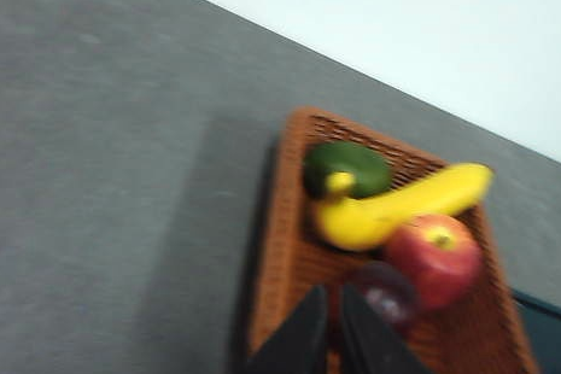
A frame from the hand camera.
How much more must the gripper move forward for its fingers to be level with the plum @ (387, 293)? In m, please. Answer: 0.190 m
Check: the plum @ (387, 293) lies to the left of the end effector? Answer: no
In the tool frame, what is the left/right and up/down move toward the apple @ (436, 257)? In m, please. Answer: right by 0.072 m and down by 0.125 m
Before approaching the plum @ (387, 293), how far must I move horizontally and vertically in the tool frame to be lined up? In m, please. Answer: right by 0.033 m and down by 0.122 m
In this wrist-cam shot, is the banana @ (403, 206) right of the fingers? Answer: yes
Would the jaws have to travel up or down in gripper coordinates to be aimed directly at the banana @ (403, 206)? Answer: down
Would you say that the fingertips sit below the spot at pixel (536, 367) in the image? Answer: no
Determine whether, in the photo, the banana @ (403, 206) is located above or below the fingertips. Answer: above
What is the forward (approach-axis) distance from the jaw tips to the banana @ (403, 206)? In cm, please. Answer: 30.2 cm
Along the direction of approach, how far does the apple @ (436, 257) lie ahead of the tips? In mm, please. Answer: 240 mm
